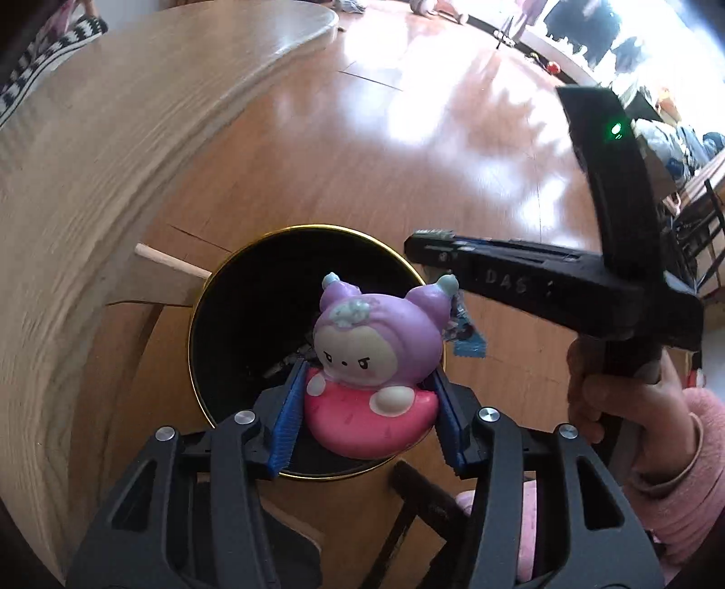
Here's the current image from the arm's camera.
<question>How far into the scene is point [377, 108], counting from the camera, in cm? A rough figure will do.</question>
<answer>77 centimeters</answer>
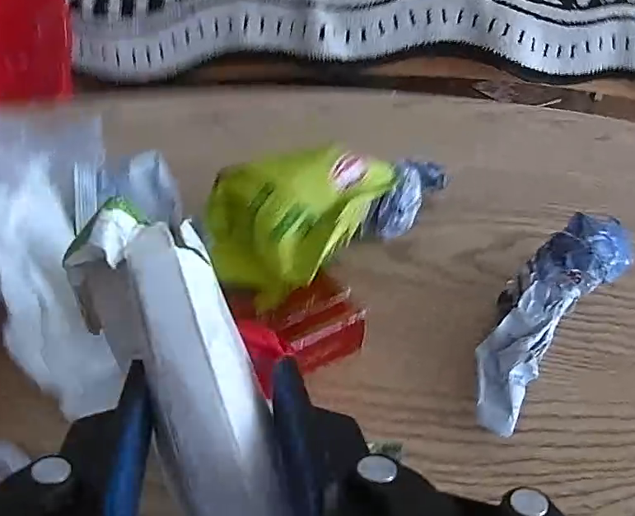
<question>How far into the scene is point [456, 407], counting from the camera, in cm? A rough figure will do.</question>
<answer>19 centimeters</answer>
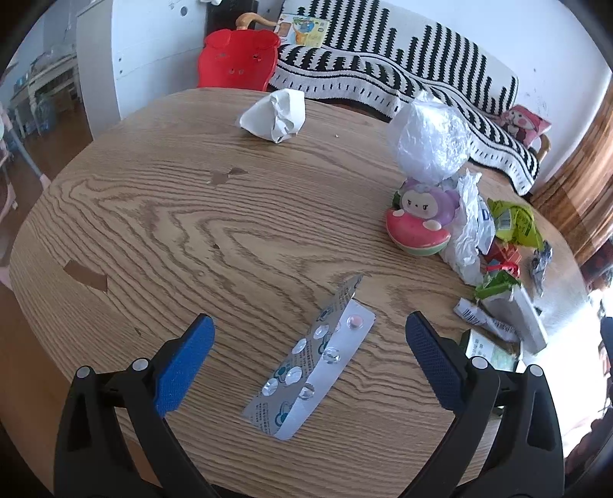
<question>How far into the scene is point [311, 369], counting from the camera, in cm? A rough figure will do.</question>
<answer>11 centimeters</answer>
